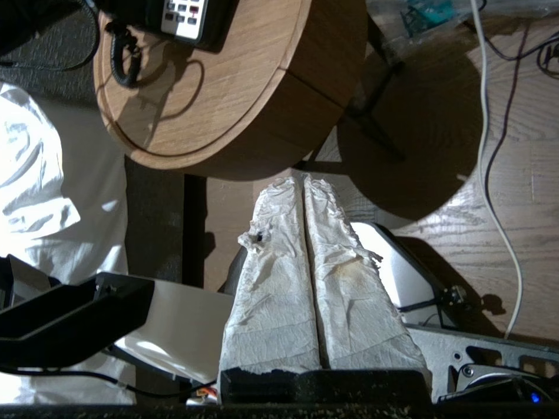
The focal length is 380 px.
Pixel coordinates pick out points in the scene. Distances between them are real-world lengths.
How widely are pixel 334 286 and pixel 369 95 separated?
37.42 inches

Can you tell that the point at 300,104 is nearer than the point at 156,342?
No

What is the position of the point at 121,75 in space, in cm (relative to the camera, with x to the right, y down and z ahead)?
(-23.9, -20.2, 56.0)

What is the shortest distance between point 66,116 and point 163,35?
49.4cm

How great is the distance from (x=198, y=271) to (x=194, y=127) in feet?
2.767

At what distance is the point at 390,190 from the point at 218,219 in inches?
22.01

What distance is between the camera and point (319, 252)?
95mm

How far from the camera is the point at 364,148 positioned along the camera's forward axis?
3.211 ft

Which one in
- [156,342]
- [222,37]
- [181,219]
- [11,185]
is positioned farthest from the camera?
[181,219]

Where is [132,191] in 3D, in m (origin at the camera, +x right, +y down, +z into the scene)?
(-0.389, -0.048, 0.988)

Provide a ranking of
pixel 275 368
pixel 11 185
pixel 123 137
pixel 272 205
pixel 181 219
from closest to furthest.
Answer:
pixel 275 368 → pixel 272 205 → pixel 123 137 → pixel 11 185 → pixel 181 219

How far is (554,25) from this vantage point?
0.742 meters

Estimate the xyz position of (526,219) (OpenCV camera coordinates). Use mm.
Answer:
(499, 21, 777)

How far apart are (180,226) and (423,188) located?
2.236 feet

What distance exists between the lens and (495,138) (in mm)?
809

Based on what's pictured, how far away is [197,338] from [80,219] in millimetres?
621

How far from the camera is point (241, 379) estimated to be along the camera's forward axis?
0.070 m

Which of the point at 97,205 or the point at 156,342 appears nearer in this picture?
the point at 156,342

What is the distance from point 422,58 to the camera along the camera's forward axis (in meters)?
0.908

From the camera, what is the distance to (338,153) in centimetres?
101.9

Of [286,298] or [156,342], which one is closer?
[286,298]

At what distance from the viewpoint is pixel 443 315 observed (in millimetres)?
641

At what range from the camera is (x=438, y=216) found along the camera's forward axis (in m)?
0.873
